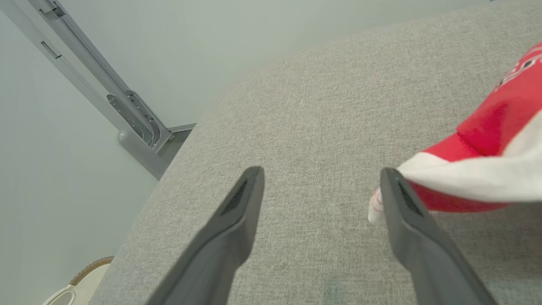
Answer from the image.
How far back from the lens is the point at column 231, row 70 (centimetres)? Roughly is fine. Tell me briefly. Looking through the camera, the point at column 231, row 70 is about 82 cm away.
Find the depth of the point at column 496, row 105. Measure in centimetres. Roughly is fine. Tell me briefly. In camera coordinates, the point at column 496, row 105 has a depth of 9 cm.
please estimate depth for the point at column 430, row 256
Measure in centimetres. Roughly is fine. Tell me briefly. The estimated depth of the point at column 430, row 256 from the camera is 7 cm.
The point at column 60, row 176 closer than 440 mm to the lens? nope
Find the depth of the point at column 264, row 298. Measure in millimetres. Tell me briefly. The estimated depth of the point at column 264, row 298 from the camera is 157 mm.
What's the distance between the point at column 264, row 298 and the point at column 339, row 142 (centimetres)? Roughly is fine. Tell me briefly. Straight-line distance, the point at column 264, row 298 to the point at column 339, row 142: 11 cm.
